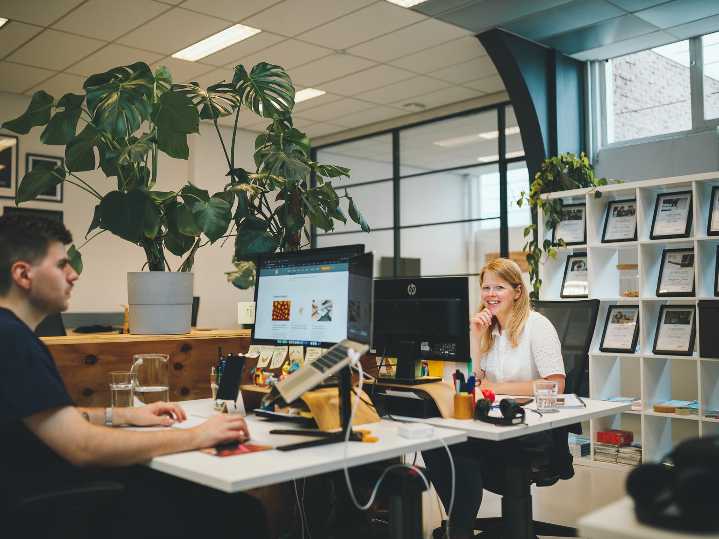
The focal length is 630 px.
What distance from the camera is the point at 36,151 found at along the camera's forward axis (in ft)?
20.3

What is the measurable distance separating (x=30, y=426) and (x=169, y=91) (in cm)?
147

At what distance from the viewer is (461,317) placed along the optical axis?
2.03m

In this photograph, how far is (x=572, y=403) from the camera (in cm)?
212

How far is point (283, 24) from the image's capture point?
4.70 metres

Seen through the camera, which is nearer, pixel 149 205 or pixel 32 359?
pixel 32 359

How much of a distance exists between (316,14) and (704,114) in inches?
120

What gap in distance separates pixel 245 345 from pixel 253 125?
205 inches

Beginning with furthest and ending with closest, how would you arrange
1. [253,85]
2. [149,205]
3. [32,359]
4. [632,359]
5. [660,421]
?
[632,359]
[660,421]
[253,85]
[149,205]
[32,359]

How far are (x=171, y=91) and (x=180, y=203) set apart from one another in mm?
428

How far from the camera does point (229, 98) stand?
2.75m

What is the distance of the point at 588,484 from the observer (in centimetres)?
378

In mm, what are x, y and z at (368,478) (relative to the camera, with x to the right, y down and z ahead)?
(23, 542, 1625)

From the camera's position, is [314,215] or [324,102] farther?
[324,102]

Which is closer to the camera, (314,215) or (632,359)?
(314,215)

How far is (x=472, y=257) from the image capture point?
652 centimetres

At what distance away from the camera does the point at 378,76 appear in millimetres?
5807

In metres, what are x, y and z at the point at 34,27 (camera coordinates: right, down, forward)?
(-2.42, -1.80, 4.63)

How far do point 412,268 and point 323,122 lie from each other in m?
2.00

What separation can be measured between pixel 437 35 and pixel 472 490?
374cm

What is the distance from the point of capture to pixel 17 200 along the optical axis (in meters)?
2.41

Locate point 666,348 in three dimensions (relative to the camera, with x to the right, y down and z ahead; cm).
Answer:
(197, 51, 405)

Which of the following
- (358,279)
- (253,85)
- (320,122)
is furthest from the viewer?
(320,122)
